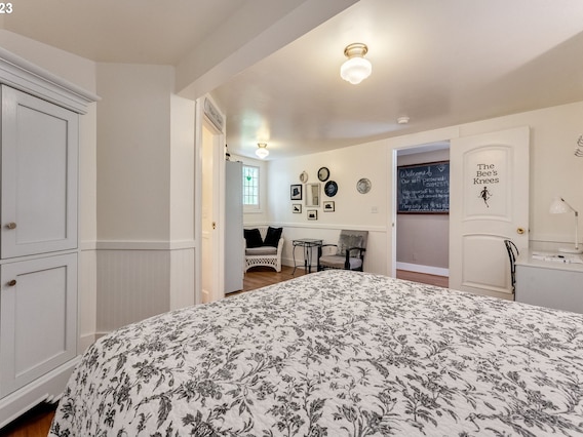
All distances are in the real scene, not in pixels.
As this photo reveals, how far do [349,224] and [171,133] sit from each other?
3.34 meters

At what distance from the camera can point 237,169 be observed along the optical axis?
3.88 m

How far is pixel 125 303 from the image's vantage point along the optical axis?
222 cm

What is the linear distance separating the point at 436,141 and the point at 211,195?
300 centimetres

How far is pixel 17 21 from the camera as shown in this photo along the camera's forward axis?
1704mm

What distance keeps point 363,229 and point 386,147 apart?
1.34 m

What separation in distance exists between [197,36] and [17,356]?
2.10 m

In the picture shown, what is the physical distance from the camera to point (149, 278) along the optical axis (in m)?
2.24

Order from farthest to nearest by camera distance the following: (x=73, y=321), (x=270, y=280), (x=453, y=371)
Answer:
(x=270, y=280) → (x=73, y=321) → (x=453, y=371)

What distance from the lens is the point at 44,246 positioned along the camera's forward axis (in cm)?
155

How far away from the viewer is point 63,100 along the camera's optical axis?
1.60 meters

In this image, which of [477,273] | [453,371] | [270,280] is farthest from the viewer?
[270,280]

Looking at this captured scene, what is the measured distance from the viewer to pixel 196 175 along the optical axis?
2.43 m

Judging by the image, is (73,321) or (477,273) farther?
(477,273)

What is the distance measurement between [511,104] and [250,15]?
2.82 m

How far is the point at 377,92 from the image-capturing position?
8.47 feet

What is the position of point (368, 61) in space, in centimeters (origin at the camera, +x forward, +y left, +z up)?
(202, -57, 115)

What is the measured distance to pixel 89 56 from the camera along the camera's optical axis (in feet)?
6.88

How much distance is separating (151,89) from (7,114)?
1.03 meters

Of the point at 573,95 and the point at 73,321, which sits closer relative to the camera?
the point at 73,321

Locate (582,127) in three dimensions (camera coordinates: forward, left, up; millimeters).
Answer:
(2766, -2938, 916)

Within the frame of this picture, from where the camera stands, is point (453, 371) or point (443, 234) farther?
point (443, 234)

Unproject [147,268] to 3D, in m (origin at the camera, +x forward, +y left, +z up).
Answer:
(2.24, 1.15, -0.40)
